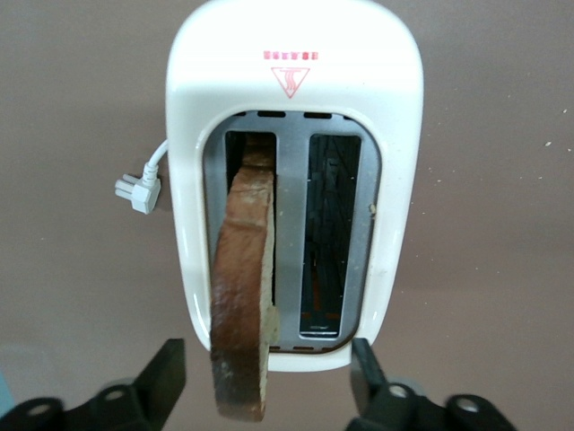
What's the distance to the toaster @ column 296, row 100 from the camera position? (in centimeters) 15.8 cm
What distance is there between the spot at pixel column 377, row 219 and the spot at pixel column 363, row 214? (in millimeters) 7 mm
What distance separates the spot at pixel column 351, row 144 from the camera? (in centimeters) 17.4 cm
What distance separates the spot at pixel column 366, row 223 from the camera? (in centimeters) 18.5 cm
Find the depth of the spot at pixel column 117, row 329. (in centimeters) 42.6 cm
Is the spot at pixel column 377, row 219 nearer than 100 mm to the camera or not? no
